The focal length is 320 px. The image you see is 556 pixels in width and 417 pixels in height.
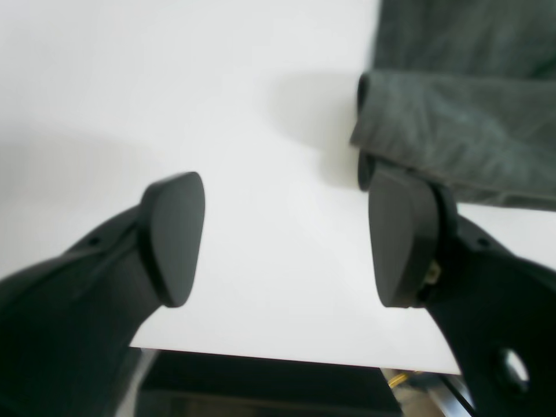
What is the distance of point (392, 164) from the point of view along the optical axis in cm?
16.9

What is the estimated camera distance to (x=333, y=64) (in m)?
0.174

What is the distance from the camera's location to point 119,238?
0.077m

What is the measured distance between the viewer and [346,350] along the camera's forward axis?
7.98 inches

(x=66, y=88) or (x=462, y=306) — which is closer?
(x=462, y=306)

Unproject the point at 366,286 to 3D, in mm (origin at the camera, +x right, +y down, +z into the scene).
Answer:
(56, 49, 195)

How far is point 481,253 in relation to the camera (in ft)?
0.219

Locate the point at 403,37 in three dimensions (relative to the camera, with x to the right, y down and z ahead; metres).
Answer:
(0.069, -0.094, 0.170)

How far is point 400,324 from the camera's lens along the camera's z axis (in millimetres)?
200

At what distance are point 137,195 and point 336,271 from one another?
12.6 cm

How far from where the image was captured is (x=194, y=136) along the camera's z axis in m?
0.180

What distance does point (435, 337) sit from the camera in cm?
20.2

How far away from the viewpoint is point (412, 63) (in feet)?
0.563

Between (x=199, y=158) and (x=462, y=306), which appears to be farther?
(x=199, y=158)

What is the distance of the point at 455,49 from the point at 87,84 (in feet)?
0.667

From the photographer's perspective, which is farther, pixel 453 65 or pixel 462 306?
pixel 453 65

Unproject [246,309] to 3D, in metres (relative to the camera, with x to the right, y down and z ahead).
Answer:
(-0.019, 0.063, 0.197)

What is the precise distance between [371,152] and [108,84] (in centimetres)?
14.6

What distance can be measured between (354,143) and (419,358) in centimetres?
15.1

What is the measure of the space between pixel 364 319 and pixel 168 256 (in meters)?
0.153

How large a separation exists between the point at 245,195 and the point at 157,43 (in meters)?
0.094
